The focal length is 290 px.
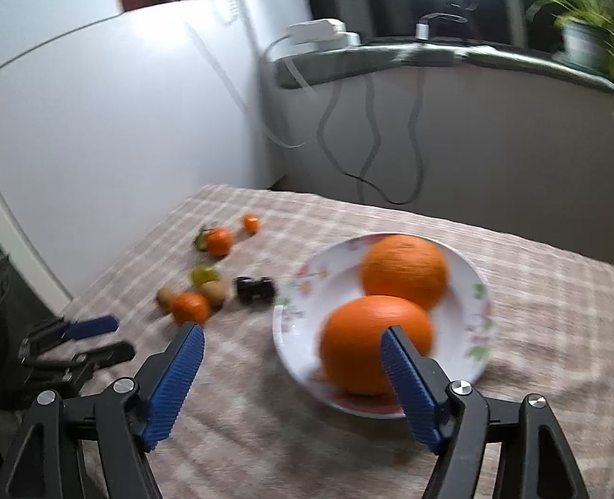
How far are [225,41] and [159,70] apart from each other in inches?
7.52

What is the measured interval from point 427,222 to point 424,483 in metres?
0.29

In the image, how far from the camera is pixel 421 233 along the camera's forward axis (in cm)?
32.6

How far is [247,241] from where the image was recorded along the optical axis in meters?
0.38

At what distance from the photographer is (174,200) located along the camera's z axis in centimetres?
52.5

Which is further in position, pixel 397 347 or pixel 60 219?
pixel 60 219

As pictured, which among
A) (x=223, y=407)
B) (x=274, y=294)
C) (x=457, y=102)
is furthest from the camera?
(x=457, y=102)

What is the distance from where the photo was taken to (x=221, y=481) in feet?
0.51

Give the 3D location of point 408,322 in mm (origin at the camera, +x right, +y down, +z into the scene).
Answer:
(60, 42, 160)

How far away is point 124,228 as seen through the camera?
44.2 cm

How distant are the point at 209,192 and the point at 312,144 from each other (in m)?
0.30

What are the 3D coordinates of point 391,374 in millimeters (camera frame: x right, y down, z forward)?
(32, 47, 99)

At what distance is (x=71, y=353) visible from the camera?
0.27 m

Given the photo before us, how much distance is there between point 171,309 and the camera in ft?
0.89

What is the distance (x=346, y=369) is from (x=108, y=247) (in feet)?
1.50

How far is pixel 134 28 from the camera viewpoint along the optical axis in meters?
0.33

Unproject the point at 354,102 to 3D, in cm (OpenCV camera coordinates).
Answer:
(10.3, -30.9, 54.9)

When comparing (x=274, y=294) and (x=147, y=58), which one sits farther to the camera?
(x=147, y=58)

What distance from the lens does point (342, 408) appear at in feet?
0.54

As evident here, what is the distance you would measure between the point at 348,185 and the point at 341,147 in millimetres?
102

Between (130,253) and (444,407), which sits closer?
(444,407)

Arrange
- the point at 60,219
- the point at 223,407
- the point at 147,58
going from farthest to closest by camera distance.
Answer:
the point at 147,58 → the point at 60,219 → the point at 223,407

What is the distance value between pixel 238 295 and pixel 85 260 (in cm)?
31.7
